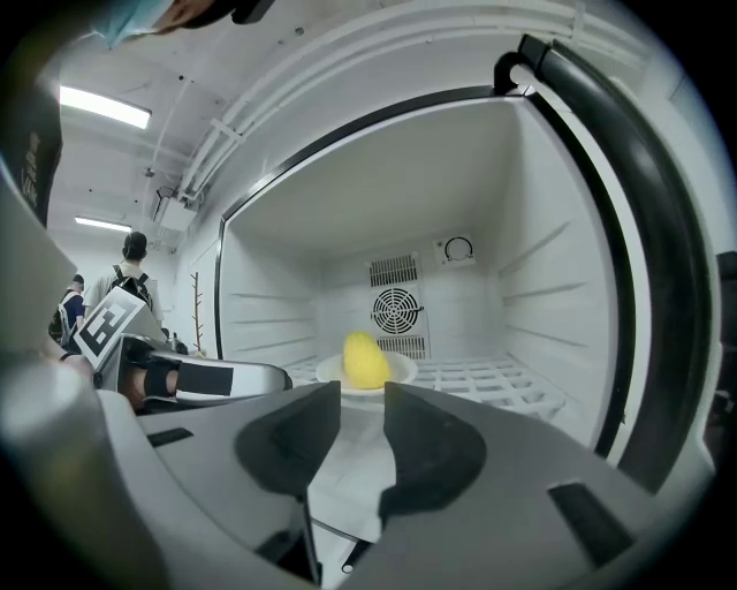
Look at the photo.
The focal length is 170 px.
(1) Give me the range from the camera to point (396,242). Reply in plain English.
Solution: 31.0 cm or so.
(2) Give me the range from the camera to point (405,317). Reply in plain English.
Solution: 29.3 cm or so.
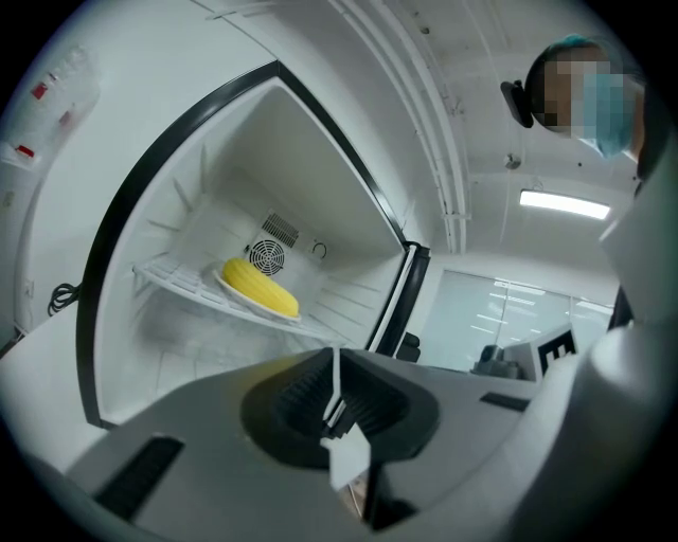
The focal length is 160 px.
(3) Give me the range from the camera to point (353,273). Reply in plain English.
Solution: 39.8 cm or so.
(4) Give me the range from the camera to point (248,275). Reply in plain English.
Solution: 22.4 cm or so.
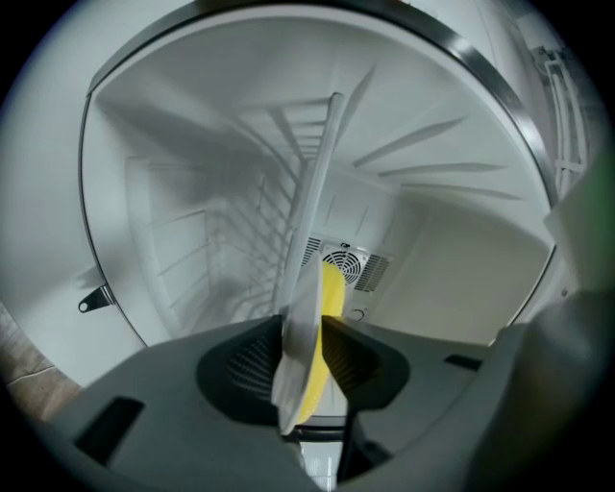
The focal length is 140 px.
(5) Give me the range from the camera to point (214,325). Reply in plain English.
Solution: 25.5 cm or so.
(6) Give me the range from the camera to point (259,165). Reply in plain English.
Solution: 20.9 cm or so.
